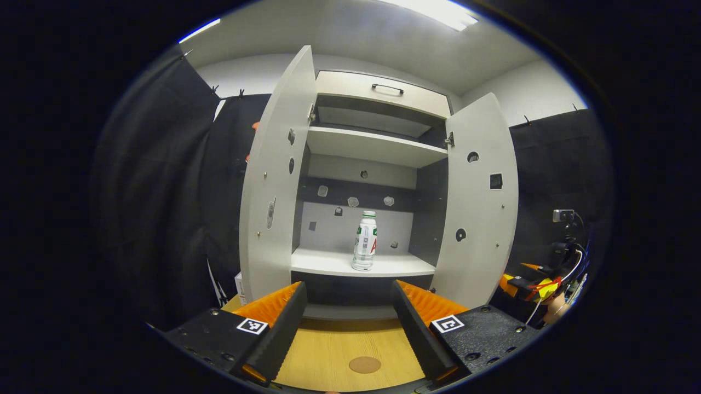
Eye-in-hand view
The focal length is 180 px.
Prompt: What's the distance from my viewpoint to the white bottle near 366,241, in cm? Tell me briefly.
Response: From the lens, the white bottle near 366,241 is about 50.2 cm away.

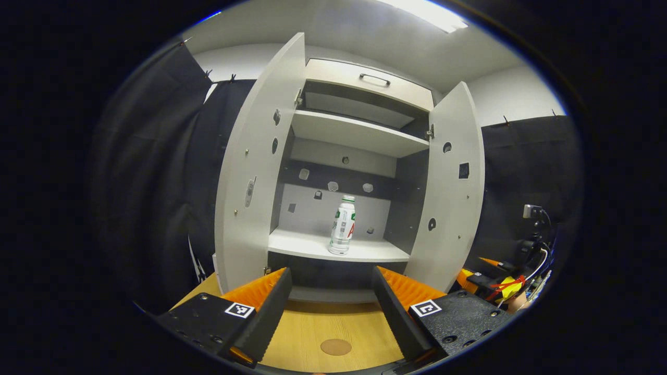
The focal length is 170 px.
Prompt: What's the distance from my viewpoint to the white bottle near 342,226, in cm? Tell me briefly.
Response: From the lens, the white bottle near 342,226 is about 48.7 cm away.

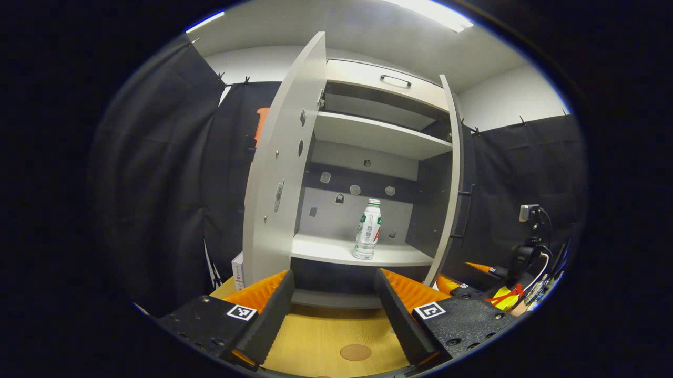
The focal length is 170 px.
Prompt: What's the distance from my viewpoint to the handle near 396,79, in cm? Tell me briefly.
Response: From the lens, the handle near 396,79 is about 47.6 cm away.

